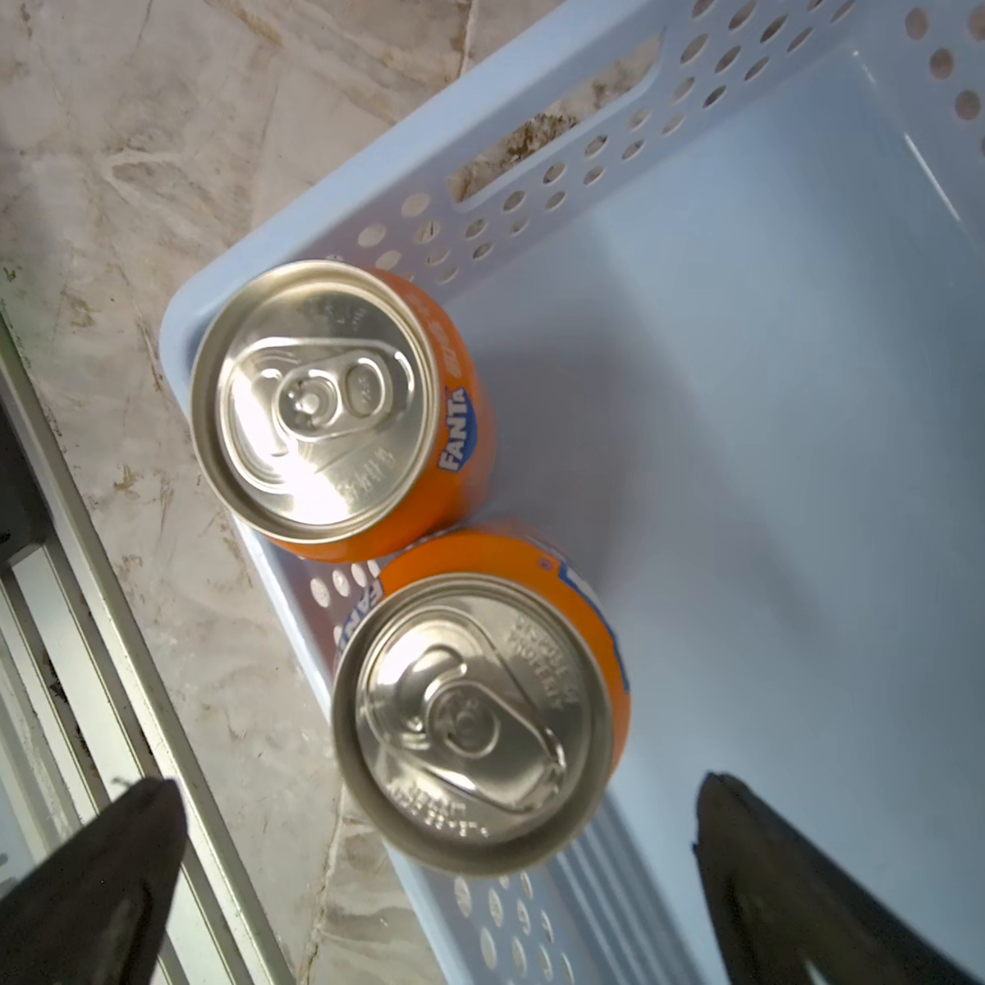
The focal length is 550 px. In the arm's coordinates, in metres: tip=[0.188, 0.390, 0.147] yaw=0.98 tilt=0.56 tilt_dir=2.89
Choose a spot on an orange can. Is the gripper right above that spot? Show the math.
Orange can: at (473, 717)
Going straight down, the gripper lands at: (456, 774)
Offset right in the image ≈ 0.003 m
Offset up in the image ≈ 0.010 m
Image right, in the arm's axes = (cos(yaw), sin(yaw)) = (cos(0.98), sin(0.98)) = (0.557, 0.830)
Image up, in the arm's axes = (-sin(yaw), cos(yaw)) = (-0.830, 0.557)
Move = offset right · image right + offset up · image up = 0.003 · (0.557, 0.830) + 0.010 · (-0.830, 0.557) = (-0.007, 0.008) m
Target = tip + move = (0.188, 0.390) + (-0.007, 0.008) = (0.181, 0.398) m
Length of the move = √((-0.007)² + 0.008²) = 0.011 m
Lined up (within 0.02 m)? 0.011 < 0.02, so yes
